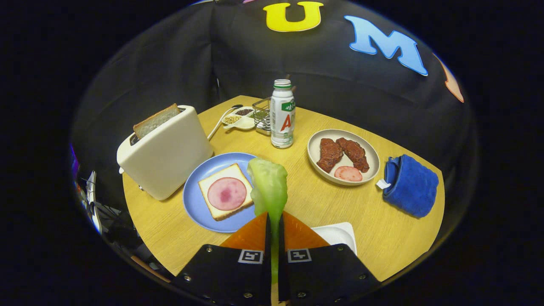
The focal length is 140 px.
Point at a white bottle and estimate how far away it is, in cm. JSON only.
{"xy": [282, 114], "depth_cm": 30.4}
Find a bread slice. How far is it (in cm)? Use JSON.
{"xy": [219, 212], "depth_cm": 22.3}
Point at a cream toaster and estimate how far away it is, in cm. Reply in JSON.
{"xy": [168, 151], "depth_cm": 22.8}
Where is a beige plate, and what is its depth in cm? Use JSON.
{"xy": [314, 147], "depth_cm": 37.8}
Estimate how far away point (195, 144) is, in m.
0.291
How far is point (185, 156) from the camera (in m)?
0.275
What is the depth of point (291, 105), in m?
0.292
